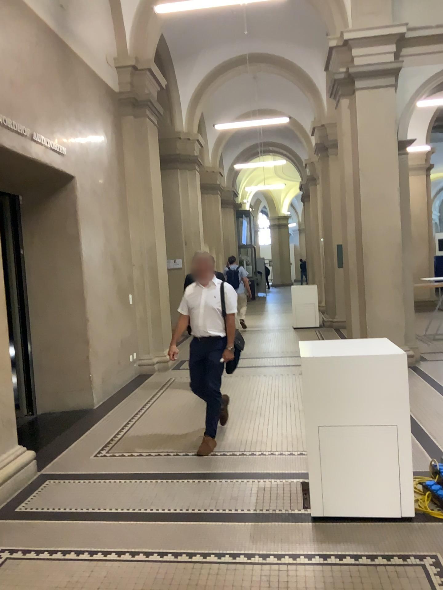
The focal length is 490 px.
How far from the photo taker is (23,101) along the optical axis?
4.43 meters

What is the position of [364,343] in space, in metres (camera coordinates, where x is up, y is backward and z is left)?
(-0.36, -3.21, -0.94)

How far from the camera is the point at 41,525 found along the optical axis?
307 centimetres

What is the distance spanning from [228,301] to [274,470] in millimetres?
1435

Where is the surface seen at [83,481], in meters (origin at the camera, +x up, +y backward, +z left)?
(-1.46, -3.71, 1.04)

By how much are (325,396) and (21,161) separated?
11.3 feet

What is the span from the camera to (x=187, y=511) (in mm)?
3143

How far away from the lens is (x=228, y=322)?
171 inches

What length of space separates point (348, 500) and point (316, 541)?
1.10 feet

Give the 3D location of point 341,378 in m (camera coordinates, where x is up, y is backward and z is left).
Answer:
(-0.53, -2.91, -0.71)

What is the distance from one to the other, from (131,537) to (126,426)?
2090 mm

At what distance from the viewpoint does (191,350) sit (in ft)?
14.6

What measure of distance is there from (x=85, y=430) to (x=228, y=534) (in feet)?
8.10

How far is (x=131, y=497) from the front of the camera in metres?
3.40

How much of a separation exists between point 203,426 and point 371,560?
2339 mm

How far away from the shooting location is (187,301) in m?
4.43

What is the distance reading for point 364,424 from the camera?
289 centimetres

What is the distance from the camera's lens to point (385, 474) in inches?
114
